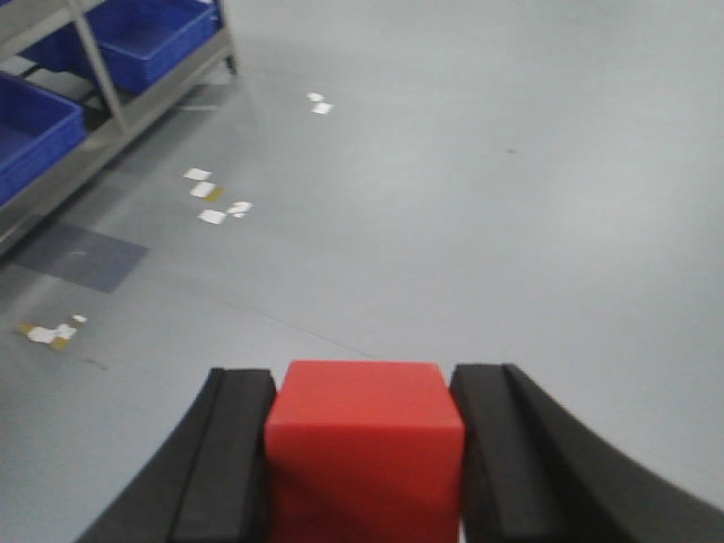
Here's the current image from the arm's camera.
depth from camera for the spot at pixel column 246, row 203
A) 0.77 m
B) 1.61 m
B) 1.61 m
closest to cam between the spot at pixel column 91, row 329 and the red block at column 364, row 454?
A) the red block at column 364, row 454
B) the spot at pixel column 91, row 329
A) the red block at column 364, row 454
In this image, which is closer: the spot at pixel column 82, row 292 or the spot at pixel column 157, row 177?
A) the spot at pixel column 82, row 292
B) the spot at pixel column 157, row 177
A) the spot at pixel column 82, row 292
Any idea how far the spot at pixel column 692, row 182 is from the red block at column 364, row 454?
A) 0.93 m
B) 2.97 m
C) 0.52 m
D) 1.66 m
D) 1.66 m
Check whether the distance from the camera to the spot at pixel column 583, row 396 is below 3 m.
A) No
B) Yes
B) Yes
